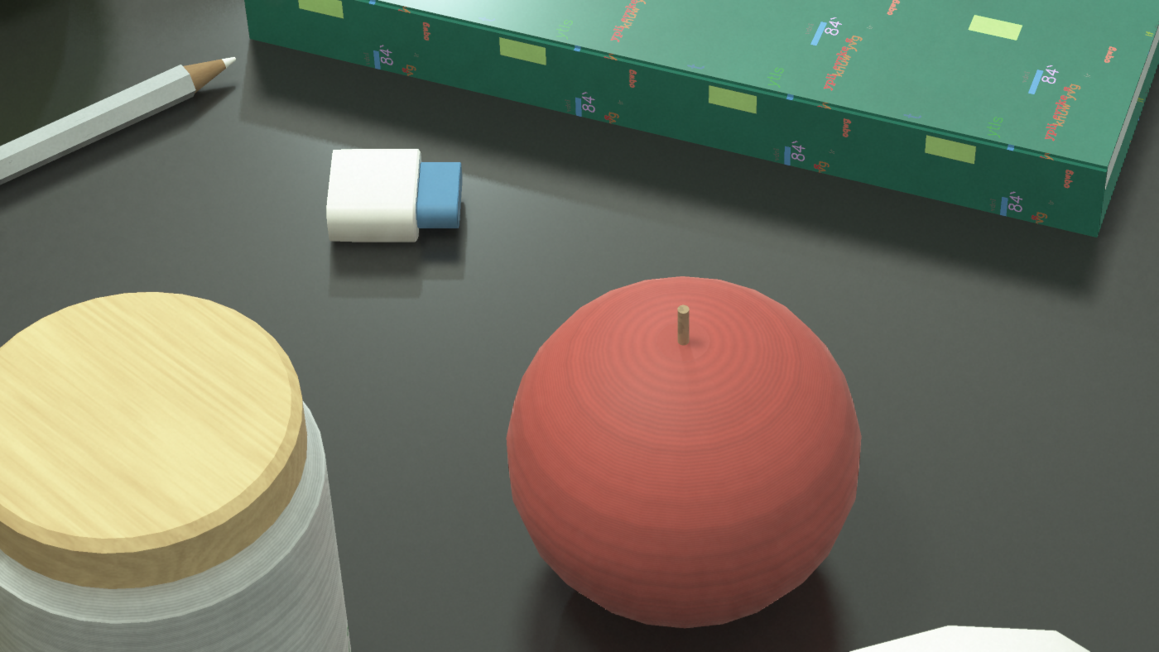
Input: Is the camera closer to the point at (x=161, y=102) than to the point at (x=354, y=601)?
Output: Nope.
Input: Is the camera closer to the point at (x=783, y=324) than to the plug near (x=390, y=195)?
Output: Yep.
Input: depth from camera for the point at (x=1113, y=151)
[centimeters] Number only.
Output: 79.9
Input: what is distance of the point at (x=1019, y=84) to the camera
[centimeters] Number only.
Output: 79.5
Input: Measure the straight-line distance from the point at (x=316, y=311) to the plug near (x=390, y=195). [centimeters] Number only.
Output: 3.6
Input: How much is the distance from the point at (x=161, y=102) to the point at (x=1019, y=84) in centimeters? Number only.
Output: 22.8
